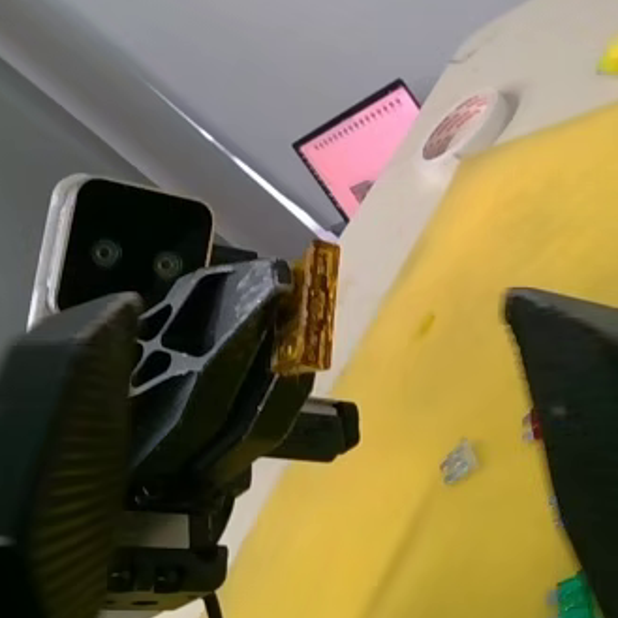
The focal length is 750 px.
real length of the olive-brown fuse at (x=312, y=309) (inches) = 0.8
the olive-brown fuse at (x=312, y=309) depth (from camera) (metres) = 0.115
